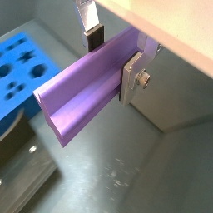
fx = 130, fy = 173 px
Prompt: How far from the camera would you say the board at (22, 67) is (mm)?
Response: 351 millimetres.

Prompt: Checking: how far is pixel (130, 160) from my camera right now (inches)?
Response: 11.0 inches.

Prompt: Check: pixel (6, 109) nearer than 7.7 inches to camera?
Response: No.

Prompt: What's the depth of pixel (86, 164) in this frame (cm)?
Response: 27.8 centimetres.

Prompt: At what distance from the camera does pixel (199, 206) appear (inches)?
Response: 6.6 inches.

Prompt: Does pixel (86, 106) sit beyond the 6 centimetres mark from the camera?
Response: Yes.

